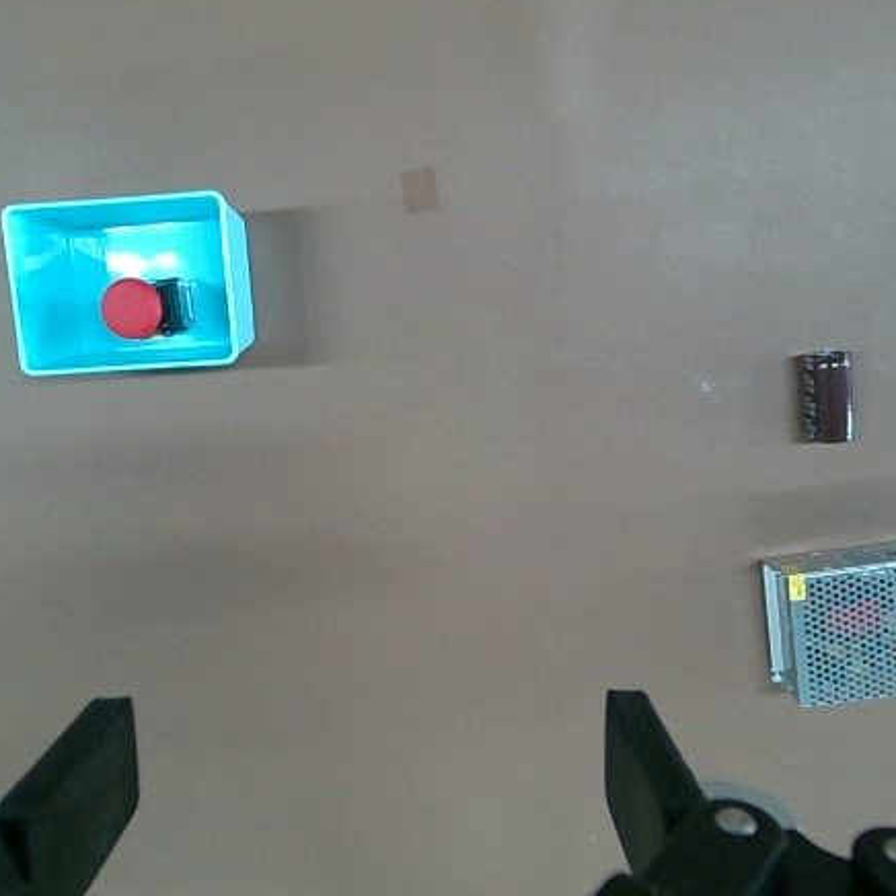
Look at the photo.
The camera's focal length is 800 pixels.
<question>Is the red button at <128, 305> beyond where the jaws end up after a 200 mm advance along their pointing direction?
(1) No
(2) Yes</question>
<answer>(2) Yes</answer>
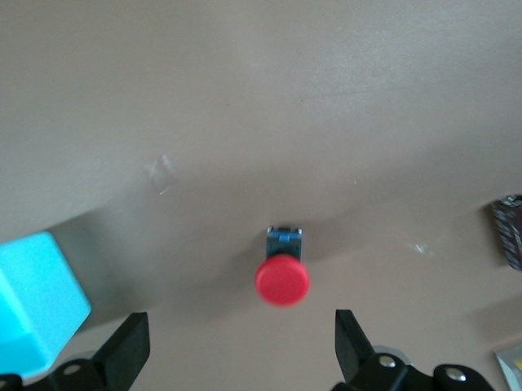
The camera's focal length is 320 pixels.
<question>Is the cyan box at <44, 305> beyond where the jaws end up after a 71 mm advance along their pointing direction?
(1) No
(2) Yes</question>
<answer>(2) Yes</answer>
